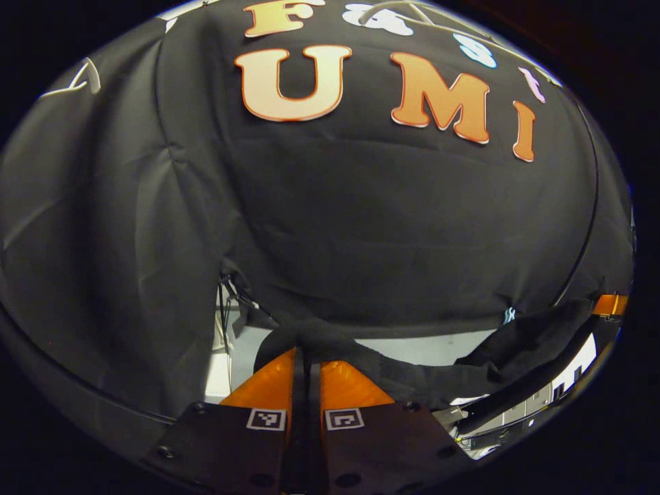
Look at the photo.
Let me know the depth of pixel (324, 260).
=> 86.7 centimetres.
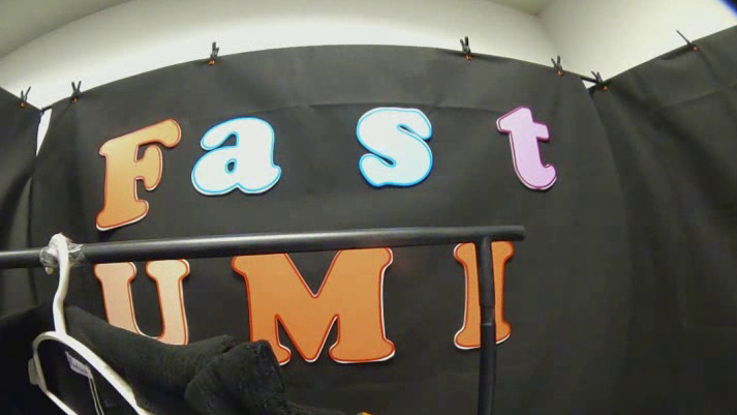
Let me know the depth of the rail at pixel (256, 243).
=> 24.5 centimetres.
